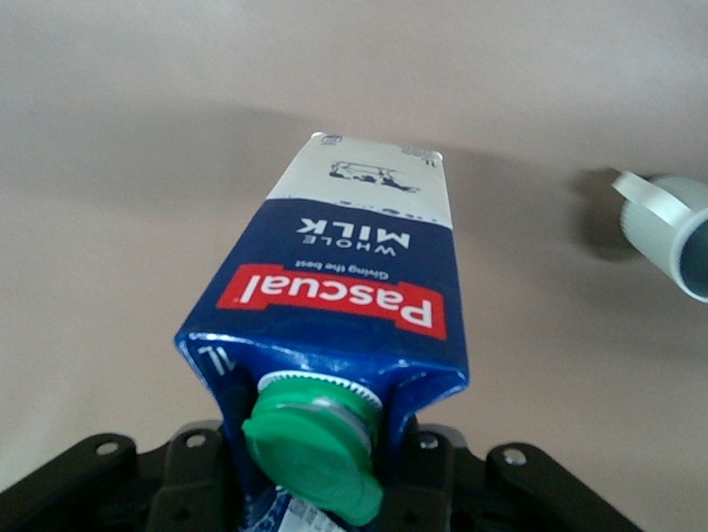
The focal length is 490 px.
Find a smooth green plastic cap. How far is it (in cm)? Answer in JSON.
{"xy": [311, 429], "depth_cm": 10.2}
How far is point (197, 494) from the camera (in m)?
0.090
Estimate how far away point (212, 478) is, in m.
0.097
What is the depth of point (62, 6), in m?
0.423
